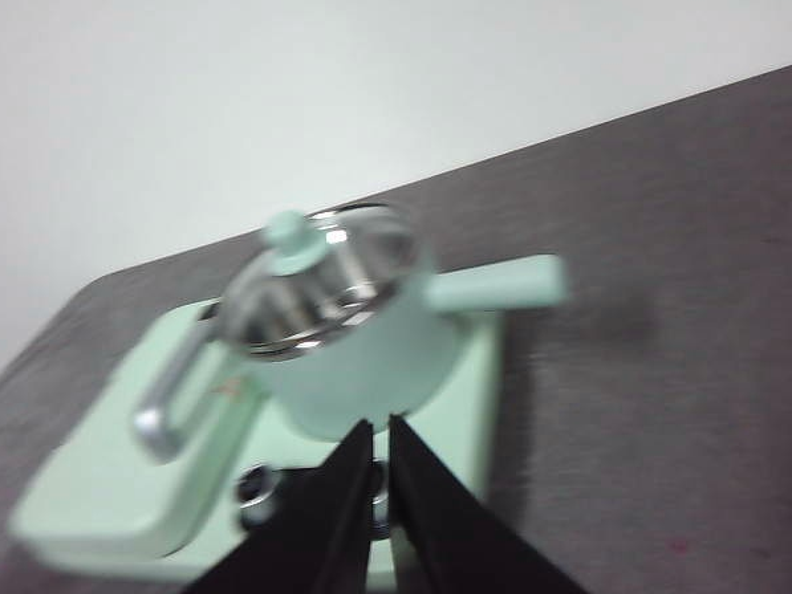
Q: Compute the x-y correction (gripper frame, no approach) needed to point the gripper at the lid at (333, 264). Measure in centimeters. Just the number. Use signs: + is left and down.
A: 3.0, 5.4
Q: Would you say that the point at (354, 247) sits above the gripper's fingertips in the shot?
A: yes
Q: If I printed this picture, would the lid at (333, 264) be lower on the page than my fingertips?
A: no
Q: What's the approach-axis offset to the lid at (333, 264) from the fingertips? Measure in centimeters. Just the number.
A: 28.0
